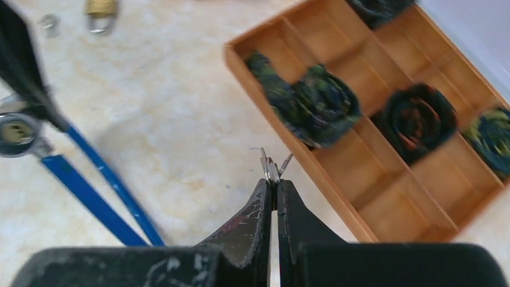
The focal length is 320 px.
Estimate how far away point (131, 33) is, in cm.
43.9
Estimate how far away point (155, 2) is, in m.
0.457
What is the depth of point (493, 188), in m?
0.396
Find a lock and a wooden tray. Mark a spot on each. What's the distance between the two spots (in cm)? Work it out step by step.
Lock: at (101, 7), depth ≈ 43.3 cm
Wooden tray: at (398, 202), depth ≈ 41.2 cm
Offset in the image plane ≈ 47.0 cm
Depth offset = 43.3 - 41.2 = 2.1 cm
Straight-line distance = √(offset in the image plane² + depth offset²) = √(47.0² + 2.1²) = 47.0 cm
